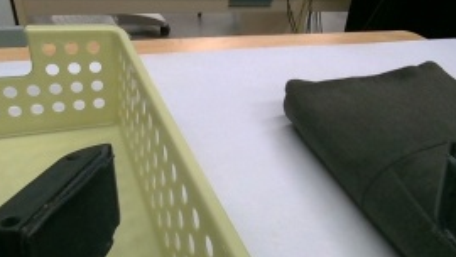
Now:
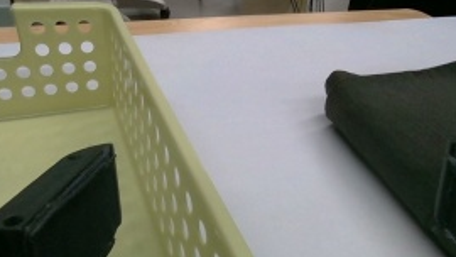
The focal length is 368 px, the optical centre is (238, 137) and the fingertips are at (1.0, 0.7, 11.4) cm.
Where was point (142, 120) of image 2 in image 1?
[149, 139]
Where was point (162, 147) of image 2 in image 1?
[169, 165]
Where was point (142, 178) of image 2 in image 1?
[147, 193]
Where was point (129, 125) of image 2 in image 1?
[135, 143]
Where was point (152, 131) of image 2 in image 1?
[160, 149]
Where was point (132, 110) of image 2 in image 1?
[139, 128]
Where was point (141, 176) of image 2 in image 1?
[145, 192]
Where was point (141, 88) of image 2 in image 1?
[148, 107]
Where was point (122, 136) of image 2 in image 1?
[127, 153]
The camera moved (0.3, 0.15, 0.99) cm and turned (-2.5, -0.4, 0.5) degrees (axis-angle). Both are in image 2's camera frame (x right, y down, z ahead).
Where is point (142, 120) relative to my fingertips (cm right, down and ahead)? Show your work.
Same point in image 1: (149, 139)
Lens distortion: small
Without the rotation = (149, 139) rotated by (2.5, 0.4, -0.5) degrees = (152, 124)
Shift in x = 152 - 142 = 10 px
Pixels from centre = 152 - 238 = -86 px
Depth = (focal length × move right - pixels from centre × move ahead) / shift = (368 × 0.3 - (-86) × 0.99) / 10 = (110.4 - (-85.14)) / 10 = 195.54 / 10 = 19.6 cm
Right of the camera = (x - centre x) × depth / focal length = (142 - 238) × 19.6 / 368 = -5.1 cm
Down from the camera = (y - centre y) × depth / focal length = (120 - 137) × 19.6 / 368 = -0.9 cm
From the fingertips = (right, down, depth) - fingertips = (-5.1, -0.9, 19.6) - (1.0, 0.7, 11.4) = (-6.1, -1.6, 8.2) cm
Is that point where the fingertips would close? no
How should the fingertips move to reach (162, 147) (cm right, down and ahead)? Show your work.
Same point in image 1: (169, 165)
Lens distortion: small
Without the rotation = (169, 165) rotated by (2.5, 0.4, -0.5) degrees = (172, 149)
Shift in x = 172 - 162 = 10 px
Pixels from centre = 172 - 238 = -66 px
Depth = (focal length × move right - pixels from centre × move ahead) / shift = (368 × 0.3 - (-66) × 0.99) / 10 = (110.4 - (-65.34)) / 10 = 175.74 / 10 = 17.6 cm
Right of the camera = (x - centre x) × depth / focal length = (162 - 238) × 17.6 / 368 = -3.6 cm
Down from the camera = (y - centre y) × depth / focal length = (147 - 137) × 17.6 / 368 = 0.5 cm
From the fingertips = (right, down, depth) - fingertips = (-3.6, 0.5, 17.6) - (1.0, 0.7, 11.4) = (-4.6, -0.2, 6.2) cm
Is that point where the fingertips would close? no
